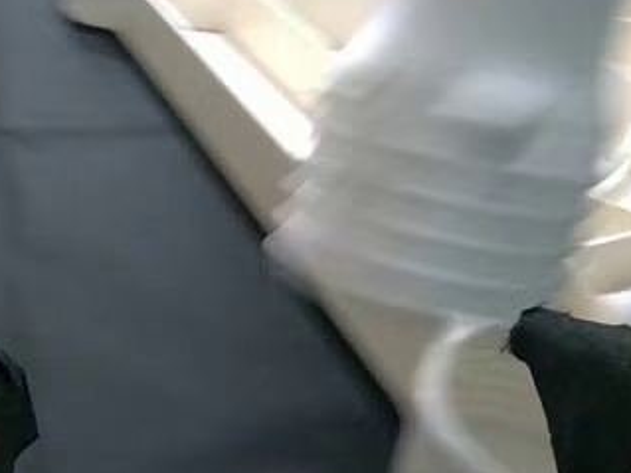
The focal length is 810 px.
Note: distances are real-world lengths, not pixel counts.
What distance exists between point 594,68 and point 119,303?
0.522 ft

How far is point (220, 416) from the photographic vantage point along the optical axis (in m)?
0.219

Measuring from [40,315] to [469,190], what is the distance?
14.9cm

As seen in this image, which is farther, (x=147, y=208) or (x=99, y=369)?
(x=147, y=208)

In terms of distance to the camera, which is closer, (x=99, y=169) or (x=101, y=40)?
(x=99, y=169)

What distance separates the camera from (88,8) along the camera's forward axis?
440 mm

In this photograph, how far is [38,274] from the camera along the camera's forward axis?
261 mm

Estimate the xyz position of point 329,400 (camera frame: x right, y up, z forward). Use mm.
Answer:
(4, -47, 230)

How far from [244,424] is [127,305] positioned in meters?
0.062

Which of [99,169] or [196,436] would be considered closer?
[196,436]

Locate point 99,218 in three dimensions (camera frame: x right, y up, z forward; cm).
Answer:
(-8.0, 0.7, 29.3)

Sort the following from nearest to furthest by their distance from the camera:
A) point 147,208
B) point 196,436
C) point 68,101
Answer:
point 196,436
point 147,208
point 68,101

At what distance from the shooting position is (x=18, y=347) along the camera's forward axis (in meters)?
0.231

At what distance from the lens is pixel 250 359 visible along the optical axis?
9.46 inches

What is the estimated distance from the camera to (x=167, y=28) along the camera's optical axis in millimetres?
382

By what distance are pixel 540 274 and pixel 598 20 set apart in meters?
0.048

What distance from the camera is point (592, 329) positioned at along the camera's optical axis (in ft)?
0.315

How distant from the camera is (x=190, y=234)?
0.292m

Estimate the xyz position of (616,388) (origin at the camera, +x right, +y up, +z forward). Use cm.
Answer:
(3.1, -1.6, 8.5)

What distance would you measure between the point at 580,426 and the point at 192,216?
226mm

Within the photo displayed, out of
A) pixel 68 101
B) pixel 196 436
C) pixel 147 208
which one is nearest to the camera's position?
pixel 196 436

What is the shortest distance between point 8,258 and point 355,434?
0.133m

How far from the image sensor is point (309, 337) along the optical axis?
0.828 feet
